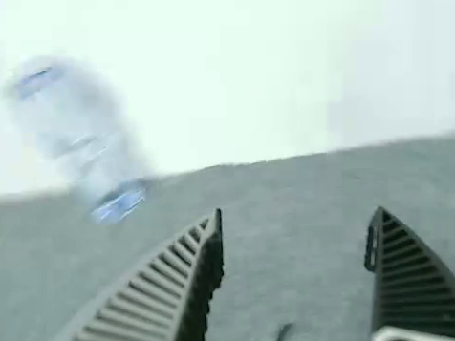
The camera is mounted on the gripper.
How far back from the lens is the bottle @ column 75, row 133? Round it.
Approx. 20 inches
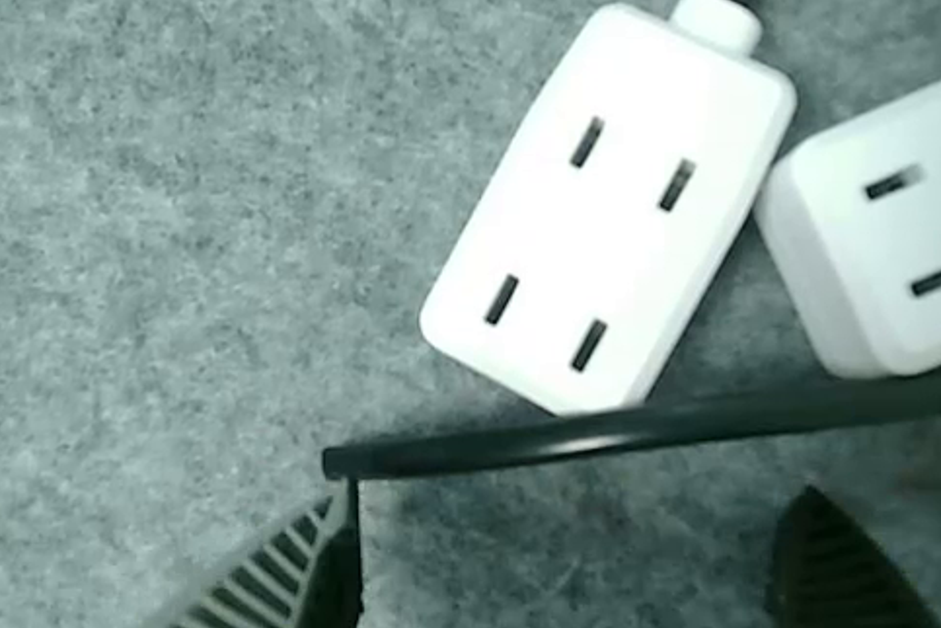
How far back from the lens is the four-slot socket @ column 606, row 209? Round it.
Approx. 4 inches
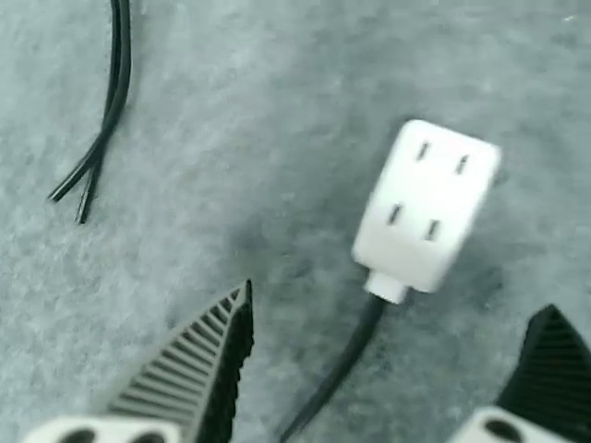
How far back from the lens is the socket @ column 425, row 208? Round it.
Approx. 5 inches
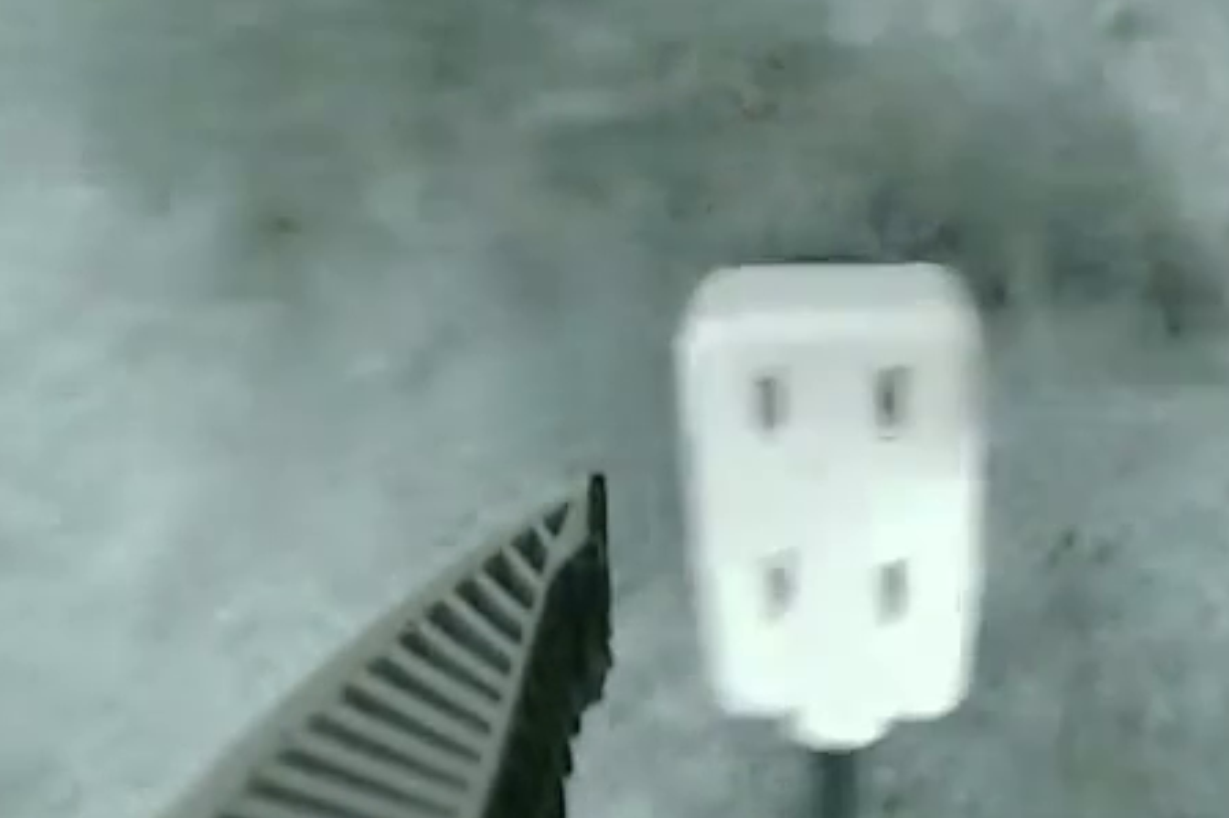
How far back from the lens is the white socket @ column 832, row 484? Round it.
Approx. 5 inches
